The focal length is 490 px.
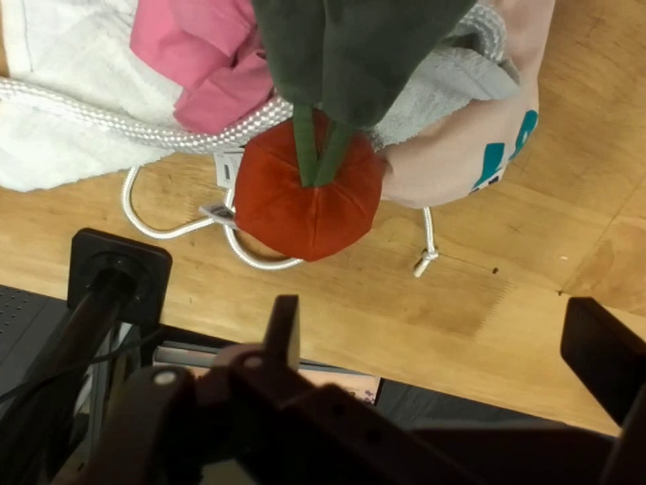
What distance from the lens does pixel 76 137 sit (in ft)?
1.121

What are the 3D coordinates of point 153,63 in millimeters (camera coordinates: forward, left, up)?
(290, 98, 104)

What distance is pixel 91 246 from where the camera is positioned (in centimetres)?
39.7

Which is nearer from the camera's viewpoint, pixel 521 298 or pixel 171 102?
pixel 171 102

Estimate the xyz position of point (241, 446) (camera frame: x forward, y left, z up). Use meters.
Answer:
(0.116, 0.019, -0.048)

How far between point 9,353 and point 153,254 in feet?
2.969

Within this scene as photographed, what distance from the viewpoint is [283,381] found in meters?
0.108

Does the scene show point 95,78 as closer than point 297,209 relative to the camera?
No

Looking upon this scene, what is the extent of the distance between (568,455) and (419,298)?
34.2 centimetres

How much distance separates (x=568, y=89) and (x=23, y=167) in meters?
0.382

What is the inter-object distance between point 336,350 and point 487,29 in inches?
12.21

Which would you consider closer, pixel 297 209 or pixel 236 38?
pixel 236 38

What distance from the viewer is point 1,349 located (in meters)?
1.087

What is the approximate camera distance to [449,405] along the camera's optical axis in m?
1.895

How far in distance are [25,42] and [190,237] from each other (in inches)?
6.58

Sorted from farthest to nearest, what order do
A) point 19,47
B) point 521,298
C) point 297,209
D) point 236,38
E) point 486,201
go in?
point 521,298 → point 486,201 → point 19,47 → point 297,209 → point 236,38

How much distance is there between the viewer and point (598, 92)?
333mm

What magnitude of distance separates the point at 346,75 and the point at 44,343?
118.9cm

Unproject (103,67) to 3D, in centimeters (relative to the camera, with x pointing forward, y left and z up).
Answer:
(32.4, 14.1, 11.3)

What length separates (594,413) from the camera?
1.647 feet

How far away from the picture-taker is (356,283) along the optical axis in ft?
1.374

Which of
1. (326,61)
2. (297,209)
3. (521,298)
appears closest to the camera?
(326,61)

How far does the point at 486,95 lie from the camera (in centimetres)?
25.4
